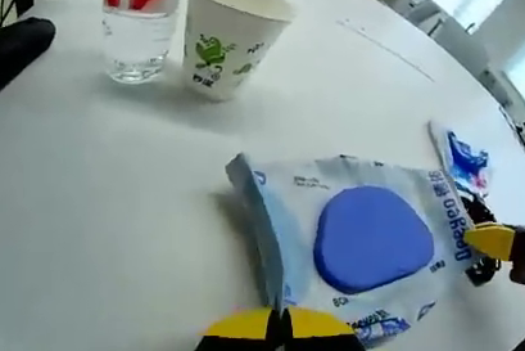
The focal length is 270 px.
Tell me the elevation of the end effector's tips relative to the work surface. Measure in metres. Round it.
I'd estimate 0.02 m.
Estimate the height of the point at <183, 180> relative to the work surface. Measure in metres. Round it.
It's 0.00 m up.
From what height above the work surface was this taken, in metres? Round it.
It's 0.14 m up.
